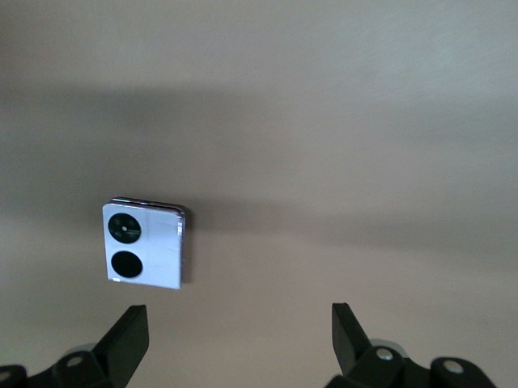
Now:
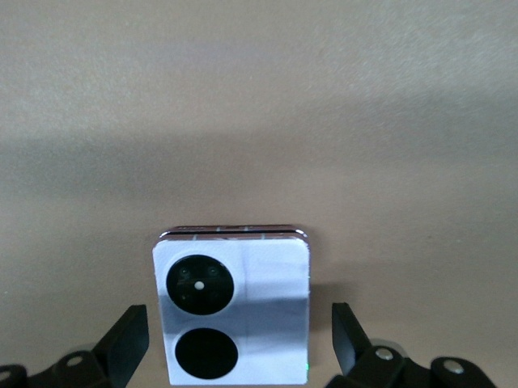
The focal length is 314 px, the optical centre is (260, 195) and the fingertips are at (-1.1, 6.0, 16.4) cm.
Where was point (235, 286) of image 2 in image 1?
[142, 231]
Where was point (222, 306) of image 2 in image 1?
[134, 241]
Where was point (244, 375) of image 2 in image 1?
[145, 278]
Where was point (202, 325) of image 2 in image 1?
[125, 249]
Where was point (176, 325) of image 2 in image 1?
[112, 247]
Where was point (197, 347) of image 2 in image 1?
[122, 260]
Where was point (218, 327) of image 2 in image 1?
[133, 251]
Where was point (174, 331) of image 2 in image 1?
[111, 250]
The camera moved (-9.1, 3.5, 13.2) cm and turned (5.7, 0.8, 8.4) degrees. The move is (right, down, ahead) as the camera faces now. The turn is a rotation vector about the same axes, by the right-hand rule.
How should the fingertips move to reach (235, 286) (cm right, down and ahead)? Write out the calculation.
Same point in image 1: (142, 231)
Lens distortion: small
Without the rotation = (142, 231) rotated by (-5.7, -0.8, -8.4) degrees = (144, 281)
Disparity in x = 144 - 235 = -91 px
Pixels from centre = 144 - 260 = -116 px
Depth = (focal length * move right - pixels from centre * move ahead) / disparity = (314 * (-9.1) - (-116) * 13.2) / (-91) = (-2857.4 - (-1531.2)) / (-91) = -1326.2 / (-91) = 14.6 cm
Right of the camera = (x - centre x) * depth / focal length = (235 - 260) * 14.6 / 314 = -1.2 cm
Down from the camera = (y - centre y) * depth / focal length = (286 - 195) * 14.6 / 314 = 4.2 cm
Offset = (right, down, depth) - fingertips = (-1.2, 4.2, 14.6) - (-1.1, 6.0, 16.4) = (-0.1, -1.8, -1.8) cm
Between the fingers? no
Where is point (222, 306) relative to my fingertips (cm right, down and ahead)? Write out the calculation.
Same point in image 1: (134, 241)
Lens distortion: small
Without the rotation = (134, 241) rotated by (-5.7, -0.8, -8.4) degrees = (137, 293)
Disparity in x = 137 - 222 = -85 px
Pixels from centre = 137 - 260 = -123 px
Depth = (focal length * move right - pixels from centre * move ahead) / disparity = (314 * (-9.1) - (-123) * 13.2) / (-85) = (-2857.4 - (-1623.6)) / (-85) = -1233.8 / (-85) = 14.5 cm
Right of the camera = (x - centre x) * depth / focal length = (222 - 260) * 14.5 / 314 = -1.8 cm
Down from the camera = (y - centre y) * depth / focal length = (306 - 195) * 14.5 / 314 = 5.1 cm
Offset = (right, down, depth) - fingertips = (-1.8, 5.1, 14.5) - (-1.1, 6.0, 16.4) = (-0.7, -0.9, -1.9) cm
Between the fingers? yes
